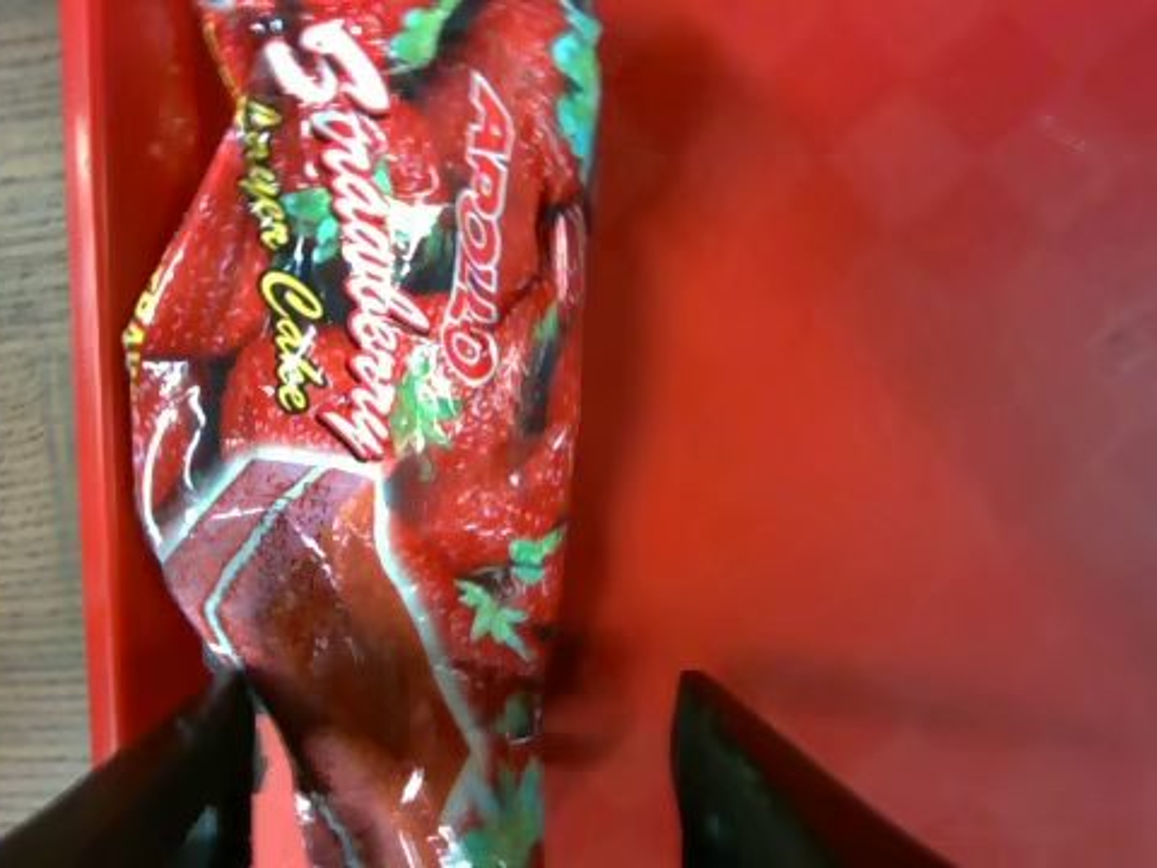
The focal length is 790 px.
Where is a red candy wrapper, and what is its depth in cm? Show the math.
Location: (353, 338)
Endpoints: (133, 413), (571, 441)
Size in pixels = sqrt((571 - 133)^2 + (441 - 413)^2) = 439 px
True size: about 4.8 cm
Distance from the camera = focal length * true size / size in pixels = 790 * 4.8 / 439 = 8.6 cm
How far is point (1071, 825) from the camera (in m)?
0.104
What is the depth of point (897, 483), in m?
0.101
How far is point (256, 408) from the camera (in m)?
0.081
